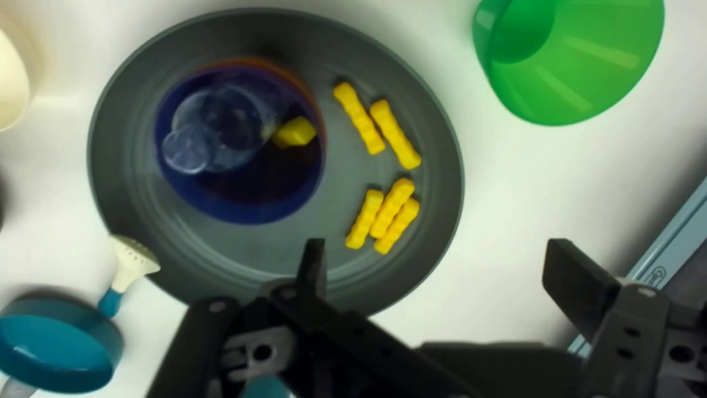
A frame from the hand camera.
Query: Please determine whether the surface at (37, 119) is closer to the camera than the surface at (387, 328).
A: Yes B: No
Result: A: Yes
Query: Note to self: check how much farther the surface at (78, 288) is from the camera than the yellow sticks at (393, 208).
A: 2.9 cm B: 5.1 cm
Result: B: 5.1 cm
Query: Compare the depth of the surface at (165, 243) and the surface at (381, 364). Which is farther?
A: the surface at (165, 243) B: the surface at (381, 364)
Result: A: the surface at (165, 243)
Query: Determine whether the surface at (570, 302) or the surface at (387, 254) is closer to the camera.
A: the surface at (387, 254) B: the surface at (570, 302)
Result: B: the surface at (570, 302)
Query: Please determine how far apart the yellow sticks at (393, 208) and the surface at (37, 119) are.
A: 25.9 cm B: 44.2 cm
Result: A: 25.9 cm
